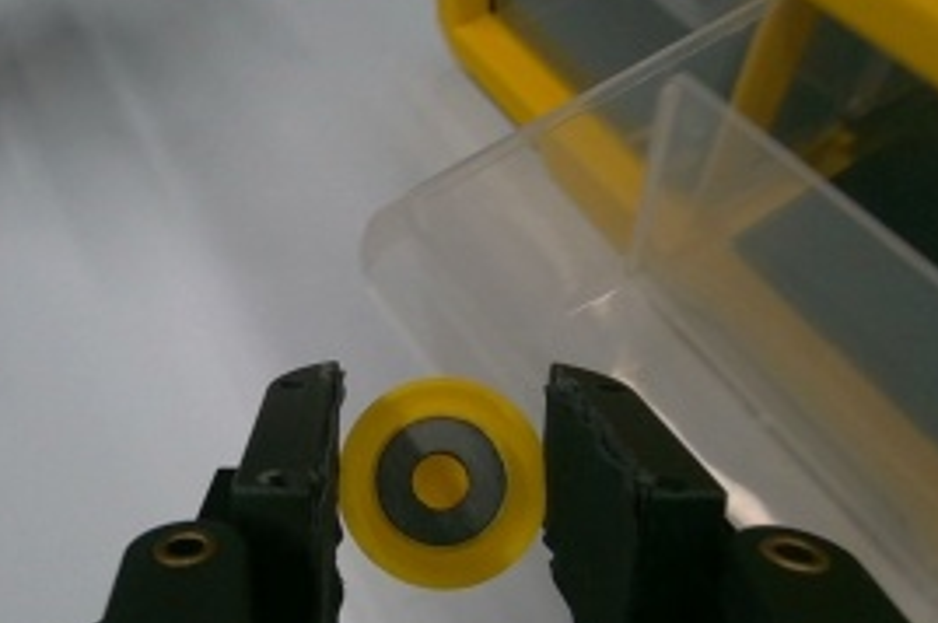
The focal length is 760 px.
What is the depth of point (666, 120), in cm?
16.9
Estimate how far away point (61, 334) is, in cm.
27.6
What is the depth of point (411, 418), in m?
0.090
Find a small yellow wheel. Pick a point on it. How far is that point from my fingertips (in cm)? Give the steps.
Where the fingertips would meet: pixel (426, 411), depth ≈ 11.2 cm
Small yellow wheel: pixel (442, 453), depth ≈ 8.9 cm
Forward = object depth - fingertip depth = 8.9 - 11.2 = -2.3 cm
Right of the fingertips ≈ 0.0 cm
Down from the fingertips ≈ 0.4 cm
Distance = sqrt(forward^2 + right^2 + down^2) = sqrt((-2.3)^2 + 0.0^2 + 0.4^2) = 2.3 cm
